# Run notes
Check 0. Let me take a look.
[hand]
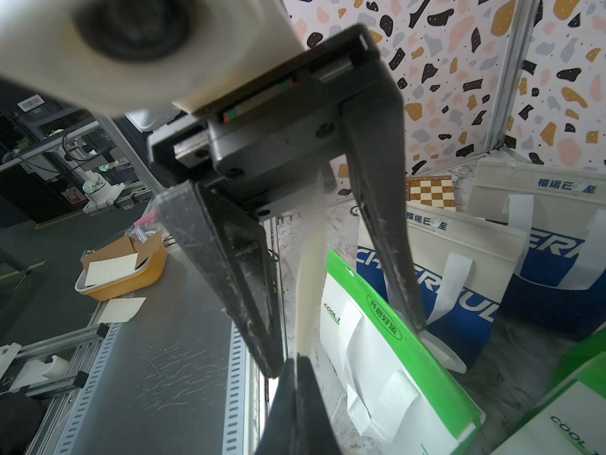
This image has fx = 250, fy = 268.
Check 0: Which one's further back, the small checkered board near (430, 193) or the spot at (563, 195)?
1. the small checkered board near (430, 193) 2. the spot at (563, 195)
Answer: 1
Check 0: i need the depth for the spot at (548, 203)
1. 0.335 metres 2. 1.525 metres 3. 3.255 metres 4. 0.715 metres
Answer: 1
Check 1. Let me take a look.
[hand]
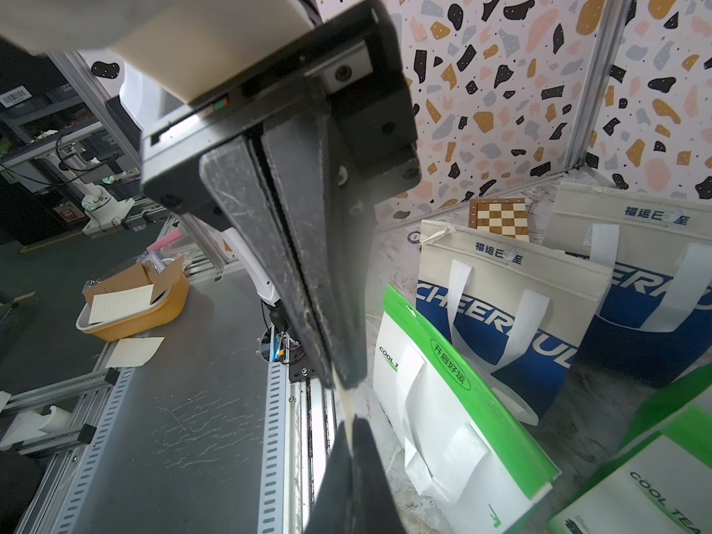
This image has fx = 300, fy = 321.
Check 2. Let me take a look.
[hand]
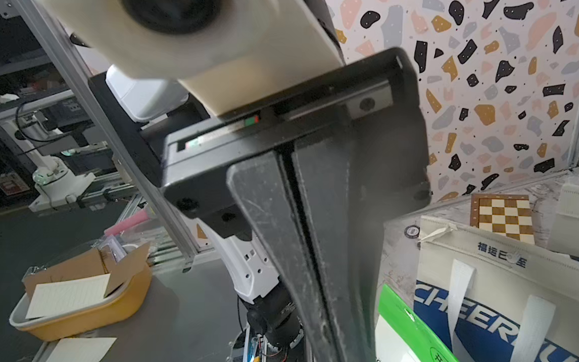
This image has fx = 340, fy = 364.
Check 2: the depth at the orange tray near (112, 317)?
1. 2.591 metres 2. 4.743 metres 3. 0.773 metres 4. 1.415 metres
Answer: 3
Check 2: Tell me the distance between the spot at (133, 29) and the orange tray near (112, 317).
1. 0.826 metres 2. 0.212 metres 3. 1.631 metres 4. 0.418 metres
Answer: 1
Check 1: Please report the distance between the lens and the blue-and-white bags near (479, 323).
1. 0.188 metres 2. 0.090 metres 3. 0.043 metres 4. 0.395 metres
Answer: 4
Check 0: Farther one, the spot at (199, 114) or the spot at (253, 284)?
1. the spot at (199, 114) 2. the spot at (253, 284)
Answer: 2
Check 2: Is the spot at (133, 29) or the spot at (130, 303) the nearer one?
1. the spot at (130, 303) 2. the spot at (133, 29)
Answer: 2
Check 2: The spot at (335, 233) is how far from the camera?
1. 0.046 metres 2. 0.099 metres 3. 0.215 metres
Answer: 2
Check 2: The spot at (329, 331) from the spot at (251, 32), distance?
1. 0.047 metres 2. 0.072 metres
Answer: 2
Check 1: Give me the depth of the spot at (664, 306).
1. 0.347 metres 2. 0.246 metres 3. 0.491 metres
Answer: 1
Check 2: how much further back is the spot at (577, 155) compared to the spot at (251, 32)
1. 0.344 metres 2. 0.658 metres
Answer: 2
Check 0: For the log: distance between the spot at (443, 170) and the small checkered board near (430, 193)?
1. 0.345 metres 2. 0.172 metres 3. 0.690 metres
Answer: 2
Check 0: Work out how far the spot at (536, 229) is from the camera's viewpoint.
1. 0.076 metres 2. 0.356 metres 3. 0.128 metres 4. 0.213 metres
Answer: 2
